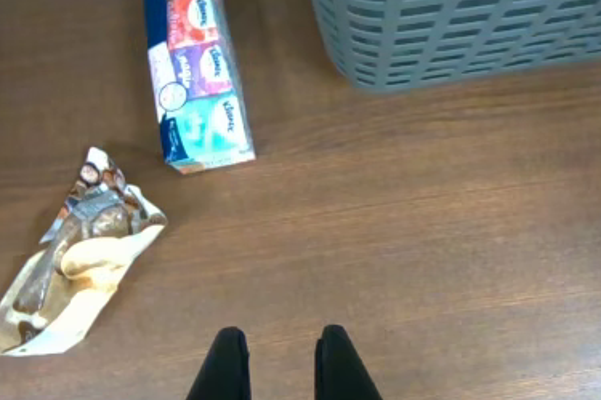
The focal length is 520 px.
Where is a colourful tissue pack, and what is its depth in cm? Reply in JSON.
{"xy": [191, 60], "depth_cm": 46.9}
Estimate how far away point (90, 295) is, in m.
0.437
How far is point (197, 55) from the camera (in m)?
0.470
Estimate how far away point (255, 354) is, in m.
0.458
